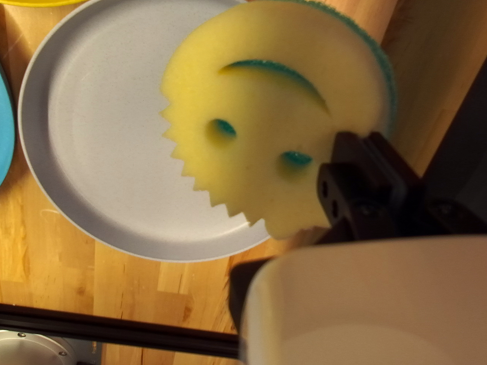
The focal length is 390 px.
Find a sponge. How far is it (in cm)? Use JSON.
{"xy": [279, 80], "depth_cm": 14.7}
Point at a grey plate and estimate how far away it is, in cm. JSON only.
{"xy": [93, 102], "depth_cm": 31.8}
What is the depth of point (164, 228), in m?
0.385
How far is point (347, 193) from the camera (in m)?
0.125
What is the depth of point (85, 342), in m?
0.481
